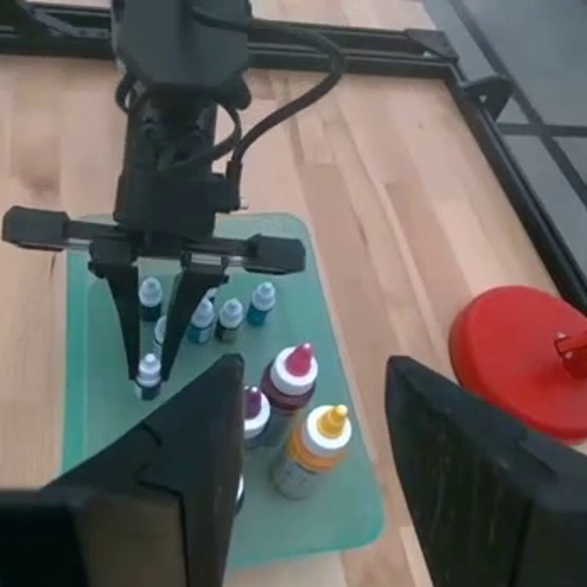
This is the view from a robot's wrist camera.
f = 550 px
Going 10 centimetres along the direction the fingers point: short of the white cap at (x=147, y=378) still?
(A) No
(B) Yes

B

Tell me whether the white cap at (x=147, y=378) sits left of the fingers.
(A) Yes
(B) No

A

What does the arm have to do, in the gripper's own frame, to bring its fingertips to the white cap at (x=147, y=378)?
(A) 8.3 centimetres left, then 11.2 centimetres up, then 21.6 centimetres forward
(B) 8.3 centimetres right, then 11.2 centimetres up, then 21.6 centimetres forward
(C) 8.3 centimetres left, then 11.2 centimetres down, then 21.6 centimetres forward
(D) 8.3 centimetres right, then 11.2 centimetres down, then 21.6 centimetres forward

C

